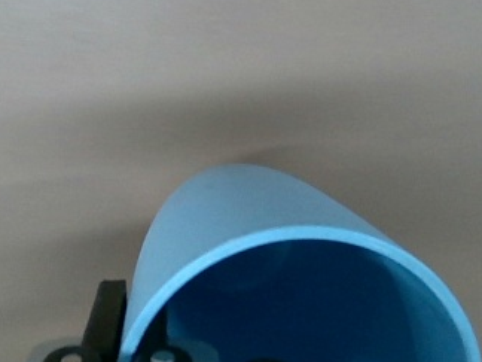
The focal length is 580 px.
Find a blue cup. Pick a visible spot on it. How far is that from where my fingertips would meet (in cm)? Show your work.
Where the fingertips would meet: pixel (130, 315), depth ≈ 16.4 cm
Blue cup: pixel (259, 268), depth ≈ 24.4 cm
Ahead = object depth - fingertip depth = 24.4 - 16.4 = 8.0 cm
Right of the fingertips ≈ 5.0 cm
Down from the fingertips ≈ 1.0 cm
Straight-line distance = √(ahead² + right² + down²) = √(8.0² + 5.0² + 1.0²) = 9.5 cm
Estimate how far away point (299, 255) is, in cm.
22.6
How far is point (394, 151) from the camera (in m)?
0.286
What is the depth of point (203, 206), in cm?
17.0
